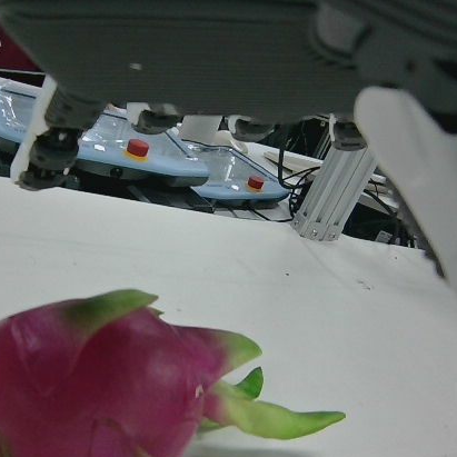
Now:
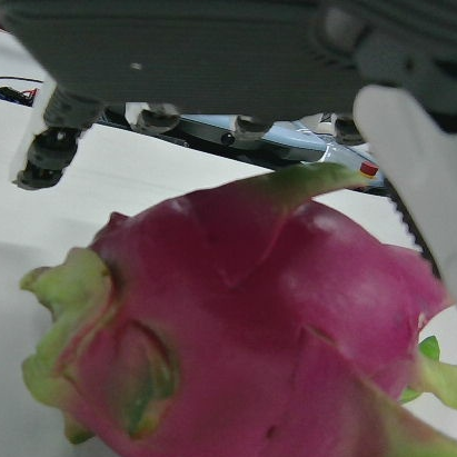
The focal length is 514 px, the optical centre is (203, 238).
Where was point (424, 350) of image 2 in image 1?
[243, 386]
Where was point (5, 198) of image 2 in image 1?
out of view
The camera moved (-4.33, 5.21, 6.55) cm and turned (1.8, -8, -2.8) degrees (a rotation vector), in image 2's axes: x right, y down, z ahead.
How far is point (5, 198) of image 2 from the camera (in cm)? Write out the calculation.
In image 1: out of view, so can't triangulate
Depth by eye ~ 31.2 cm
